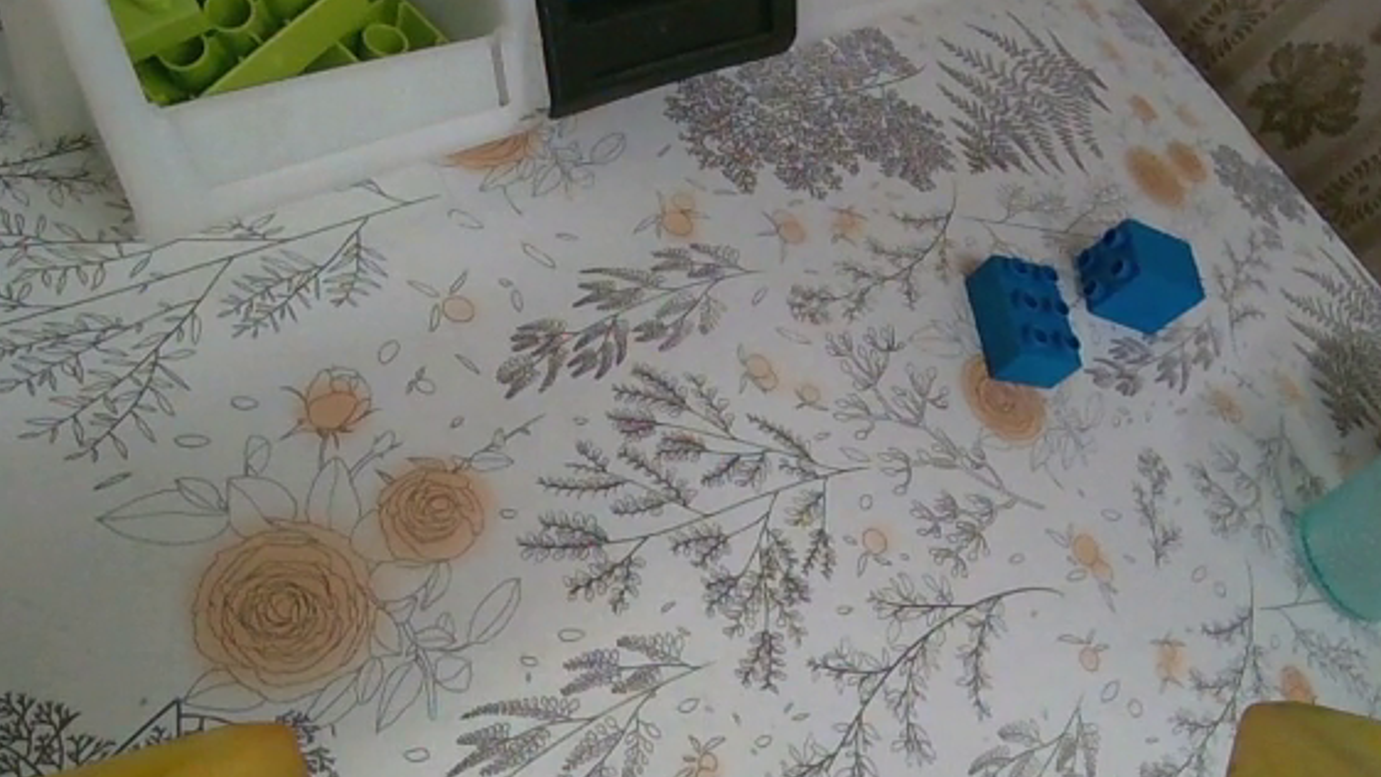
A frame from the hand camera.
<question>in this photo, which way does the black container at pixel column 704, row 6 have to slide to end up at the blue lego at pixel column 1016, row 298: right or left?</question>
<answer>right</answer>
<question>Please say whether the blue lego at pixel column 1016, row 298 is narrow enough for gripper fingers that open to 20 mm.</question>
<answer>nope</answer>
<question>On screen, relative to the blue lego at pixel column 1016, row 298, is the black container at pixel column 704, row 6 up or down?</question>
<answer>up</answer>
